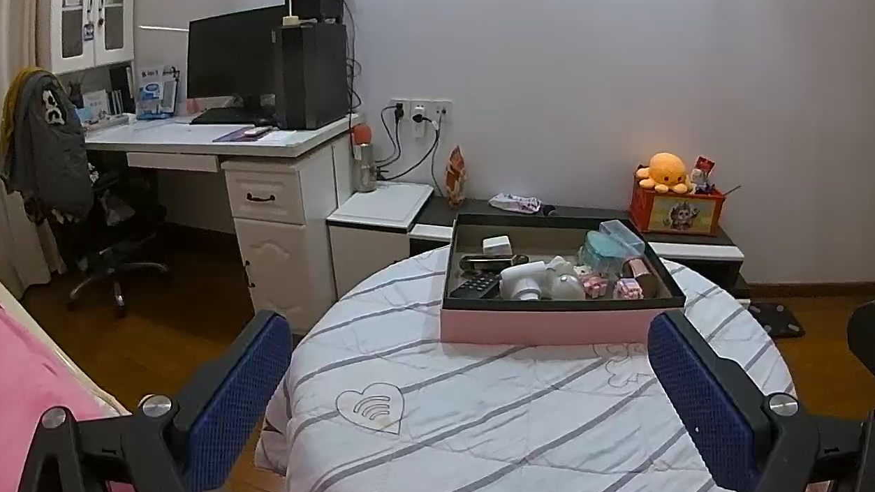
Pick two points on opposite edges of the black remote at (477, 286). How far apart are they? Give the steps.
True size ≈ 6.5 cm
Endpoints: (450, 293), (498, 281)
Size in pixels = √((498 - 450)² + (293 - 281)²) = 49 px
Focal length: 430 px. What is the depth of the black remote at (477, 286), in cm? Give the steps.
Depth = focal length · true size / size in pixels = 430 · 6.5 / 49 = 57.0 cm
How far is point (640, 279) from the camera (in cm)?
51.5
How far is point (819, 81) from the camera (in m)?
1.358
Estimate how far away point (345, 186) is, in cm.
160.9
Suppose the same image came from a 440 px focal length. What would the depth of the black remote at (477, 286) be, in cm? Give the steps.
Depth = focal length · true size / size in pixels = 440 · 6.5 / 49 = 58.4 cm
